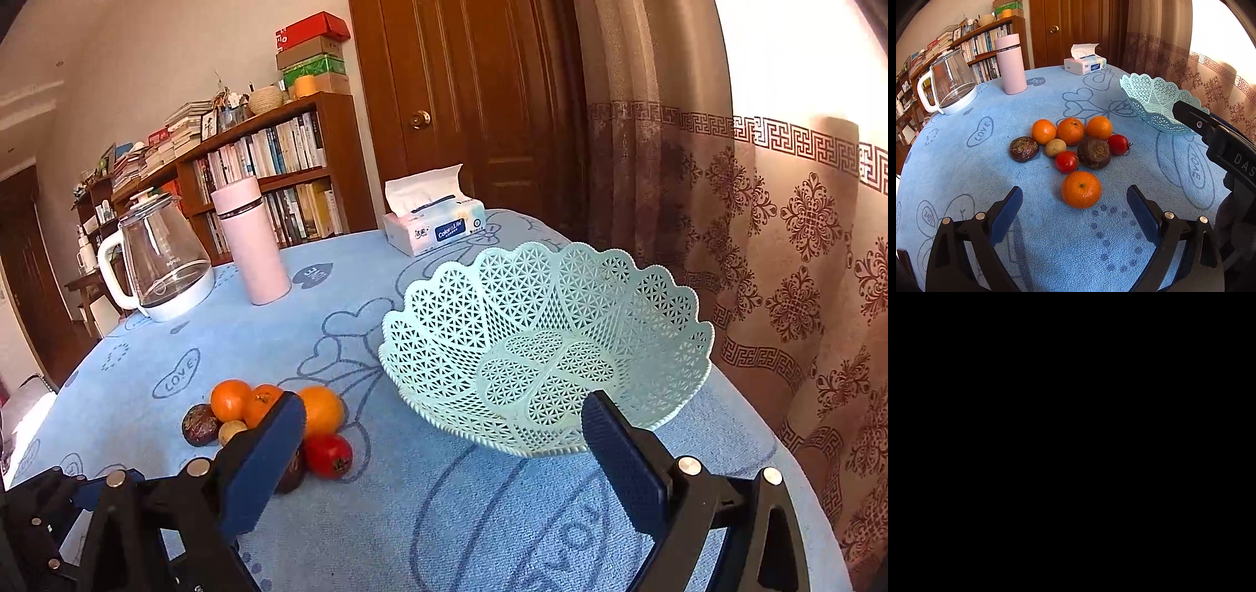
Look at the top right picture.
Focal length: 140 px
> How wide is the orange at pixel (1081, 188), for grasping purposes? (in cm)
3.9
